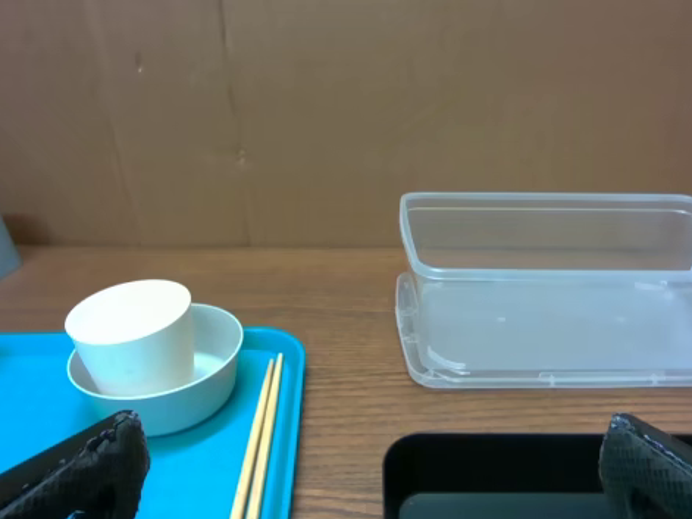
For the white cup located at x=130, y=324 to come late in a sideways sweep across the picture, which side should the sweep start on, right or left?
right
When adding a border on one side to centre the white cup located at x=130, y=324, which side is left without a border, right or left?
right
